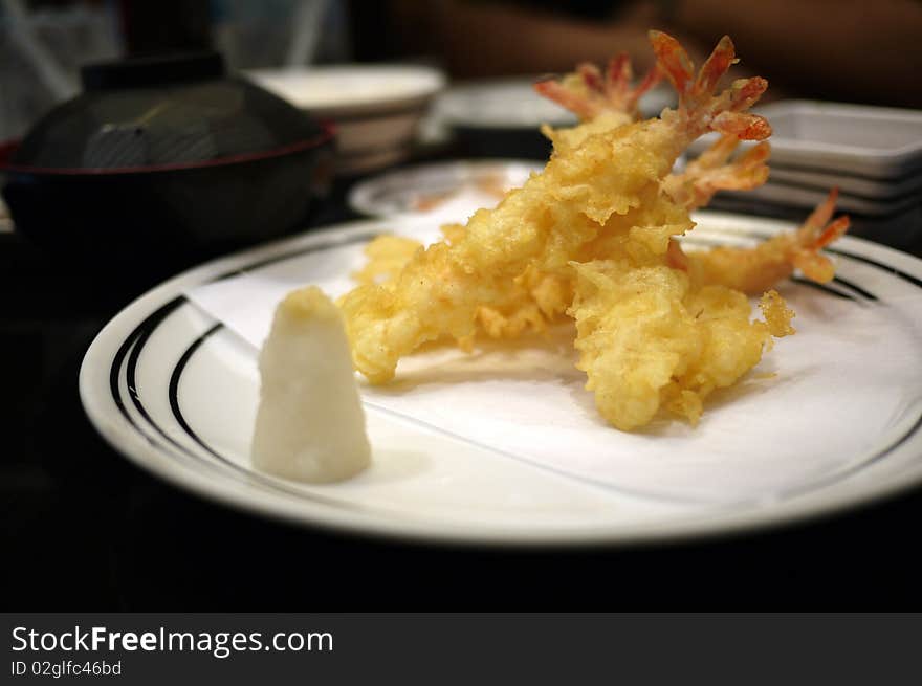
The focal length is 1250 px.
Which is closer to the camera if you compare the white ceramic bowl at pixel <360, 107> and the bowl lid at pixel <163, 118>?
The bowl lid.
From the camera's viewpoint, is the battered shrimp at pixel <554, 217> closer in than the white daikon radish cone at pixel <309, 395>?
No.
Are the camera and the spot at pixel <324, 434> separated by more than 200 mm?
Yes.
